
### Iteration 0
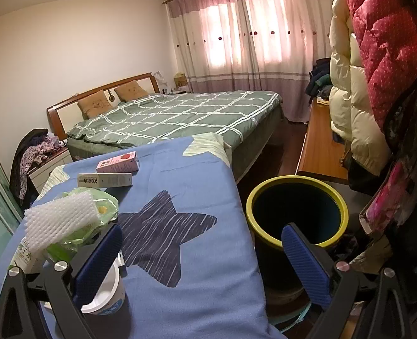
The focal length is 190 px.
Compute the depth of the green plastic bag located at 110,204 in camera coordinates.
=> That's 11.7 inches.
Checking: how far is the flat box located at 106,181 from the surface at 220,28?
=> I'd say 133.1 inches.

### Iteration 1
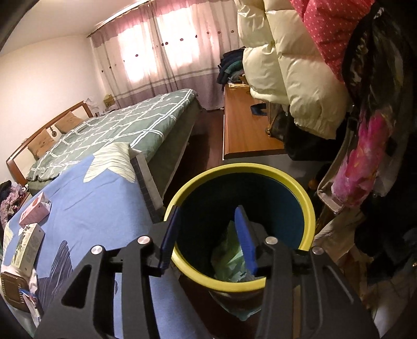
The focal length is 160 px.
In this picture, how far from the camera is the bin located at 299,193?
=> Roughly 9.1 inches.
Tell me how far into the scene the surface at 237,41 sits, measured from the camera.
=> It's roughly 82.9 inches from the lens.
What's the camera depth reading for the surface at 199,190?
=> It's about 12.2 inches away.

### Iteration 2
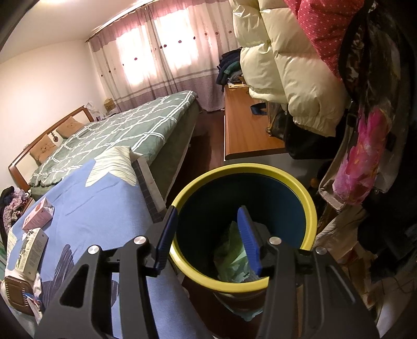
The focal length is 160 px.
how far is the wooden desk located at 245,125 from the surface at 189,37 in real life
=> Somewhere around 98.5 inches.
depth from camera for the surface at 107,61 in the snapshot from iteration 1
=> The depth is 89.8 inches.
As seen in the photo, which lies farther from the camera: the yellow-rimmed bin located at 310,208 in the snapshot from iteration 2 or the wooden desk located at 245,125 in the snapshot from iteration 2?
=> The more distant is the wooden desk.
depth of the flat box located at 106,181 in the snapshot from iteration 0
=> Looks like 15.3 inches.
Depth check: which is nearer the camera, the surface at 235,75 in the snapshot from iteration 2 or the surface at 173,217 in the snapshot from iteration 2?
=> It's the surface at 173,217 in the snapshot from iteration 2.
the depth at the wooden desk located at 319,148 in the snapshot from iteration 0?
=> 33.4 inches.
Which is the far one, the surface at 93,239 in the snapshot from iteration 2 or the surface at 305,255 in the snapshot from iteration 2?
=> The farther one is the surface at 93,239 in the snapshot from iteration 2.
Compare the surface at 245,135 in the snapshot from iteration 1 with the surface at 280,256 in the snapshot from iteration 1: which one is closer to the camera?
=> The surface at 280,256 in the snapshot from iteration 1 is the nearer one.
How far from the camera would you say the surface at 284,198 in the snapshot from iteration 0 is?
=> 19.3 inches or so.
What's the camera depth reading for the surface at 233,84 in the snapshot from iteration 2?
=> Close to 67.4 inches.
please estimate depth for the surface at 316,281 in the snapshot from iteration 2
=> 1.8 inches, roughly.
